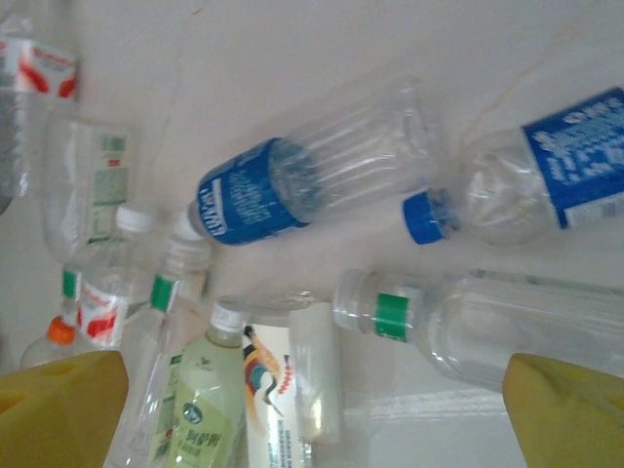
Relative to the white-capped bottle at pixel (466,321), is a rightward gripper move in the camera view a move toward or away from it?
toward
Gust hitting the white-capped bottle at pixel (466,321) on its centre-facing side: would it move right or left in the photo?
right
